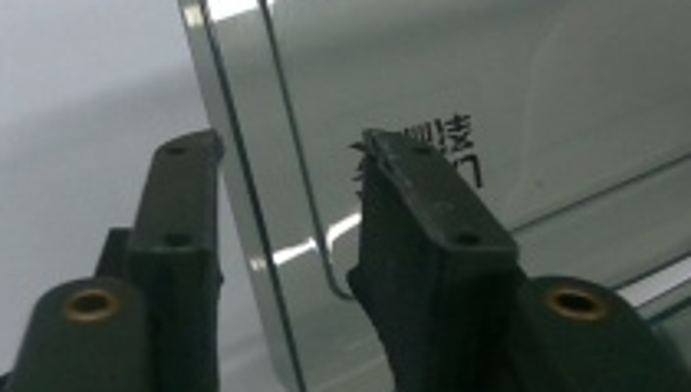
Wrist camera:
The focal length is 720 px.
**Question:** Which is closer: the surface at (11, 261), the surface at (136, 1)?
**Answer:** The surface at (11, 261) and the surface at (136, 1) differ in depth, and the closer of them is the surface at (11, 261).

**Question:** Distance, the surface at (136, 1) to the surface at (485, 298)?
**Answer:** The surface at (485, 298) lies at a distance from the surface at (136, 1) of about 14.0 centimetres.

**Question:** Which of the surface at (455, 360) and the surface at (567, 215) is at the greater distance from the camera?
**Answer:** In this photo, of the surface at (455, 360) and the surface at (567, 215), the more distant one is the surface at (567, 215).

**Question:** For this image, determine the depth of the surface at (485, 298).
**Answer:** Looking through the camera, the surface at (485, 298) is about 8.1 centimetres away.

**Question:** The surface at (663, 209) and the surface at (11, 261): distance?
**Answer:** In the real scene, the surface at (663, 209) and the surface at (11, 261) are separated by 15.8 centimetres, point to point.

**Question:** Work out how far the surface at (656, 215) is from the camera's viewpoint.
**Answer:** The camera is separated from the surface at (656, 215) by 19.2 centimetres.

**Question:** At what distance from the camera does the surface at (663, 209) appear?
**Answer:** Relative to the camera, the surface at (663, 209) sits at a depth of 19.3 centimetres.

